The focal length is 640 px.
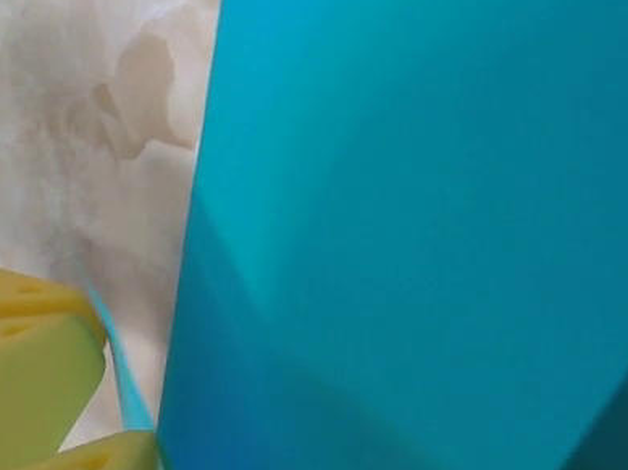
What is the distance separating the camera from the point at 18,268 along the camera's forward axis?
231 mm

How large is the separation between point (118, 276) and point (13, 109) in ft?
0.258

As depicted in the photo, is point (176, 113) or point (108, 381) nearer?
point (176, 113)

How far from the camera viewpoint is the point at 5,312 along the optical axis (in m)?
0.133

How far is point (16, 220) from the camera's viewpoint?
222mm

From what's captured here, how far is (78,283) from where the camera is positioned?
192 mm

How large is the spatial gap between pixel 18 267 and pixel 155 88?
12.8 centimetres

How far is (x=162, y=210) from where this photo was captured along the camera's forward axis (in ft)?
0.480

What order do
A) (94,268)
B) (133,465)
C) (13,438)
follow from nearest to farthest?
1. (133,465)
2. (13,438)
3. (94,268)

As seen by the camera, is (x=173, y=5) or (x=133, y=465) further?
(x=173, y=5)

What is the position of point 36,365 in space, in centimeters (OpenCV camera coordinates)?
(-5.4, 2.5, 11.9)

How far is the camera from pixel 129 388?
7.05 inches

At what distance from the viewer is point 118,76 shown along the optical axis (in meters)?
0.149

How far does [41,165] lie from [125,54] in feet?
0.226

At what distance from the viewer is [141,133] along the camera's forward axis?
0.147 meters

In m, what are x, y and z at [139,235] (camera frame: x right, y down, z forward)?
(-0.044, 0.000, 0.157)

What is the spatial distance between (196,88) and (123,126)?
0.110ft
